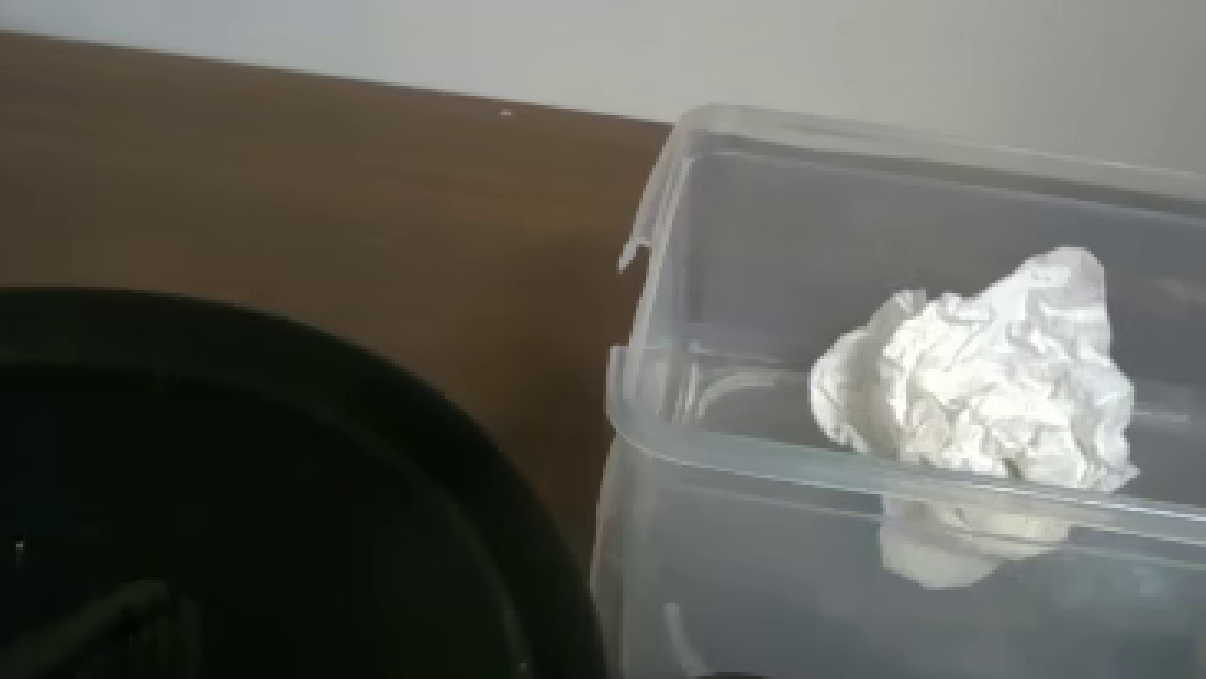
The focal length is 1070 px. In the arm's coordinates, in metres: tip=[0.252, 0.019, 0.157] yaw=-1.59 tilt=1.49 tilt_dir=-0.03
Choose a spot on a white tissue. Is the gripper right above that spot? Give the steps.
White tissue: at (976, 383)
Where the gripper would land: below the image
Offset right in the image ≈ 0.095 m
Offset up in the image ≈ 0.197 m
Image right, in the arm's axes = (cos(yaw), sin(yaw)) = (cos(-1.59), sin(-1.59)) = (-0.019, -1.000)
Image up, in the arm's axes = (-sin(yaw), cos(yaw)) = (1.000, -0.019)
Move = offset right · image right + offset up · image up = 0.095 · (-0.019, -1.000) + 0.197 · (1.000, -0.019) = (0.195, -0.099) m
Target = tip + move = (0.252, 0.019) + (0.195, -0.099) = (0.447, -0.080) m
Length of the move = √(0.195² + (-0.099)²) = 0.219 m
Lined up (within 0.02 m)? 0.219 ≥ 0.02, so no
